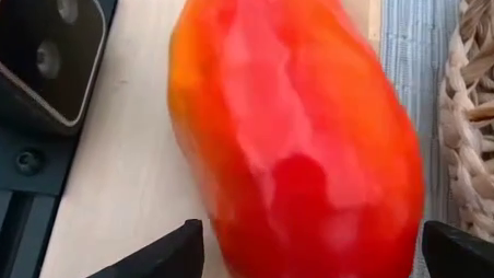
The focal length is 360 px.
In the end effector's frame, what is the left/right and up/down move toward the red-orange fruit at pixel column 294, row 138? left by 9 mm, up by 35 mm
